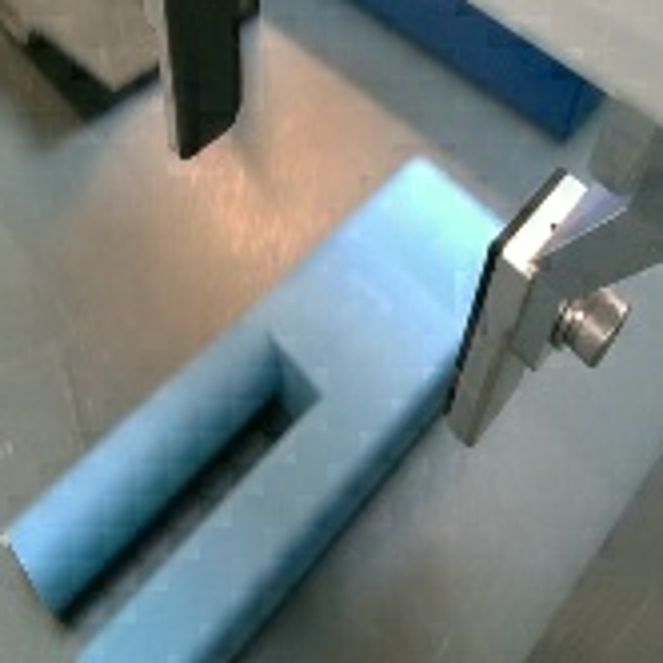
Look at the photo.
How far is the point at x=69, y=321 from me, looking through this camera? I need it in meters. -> 0.192 m or so.
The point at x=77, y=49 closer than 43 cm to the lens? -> Yes
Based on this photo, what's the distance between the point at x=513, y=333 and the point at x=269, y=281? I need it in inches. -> That's roughly 4.2 in.
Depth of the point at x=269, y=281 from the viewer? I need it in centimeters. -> Somewhere near 20.6 cm.
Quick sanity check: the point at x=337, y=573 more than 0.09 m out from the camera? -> Yes
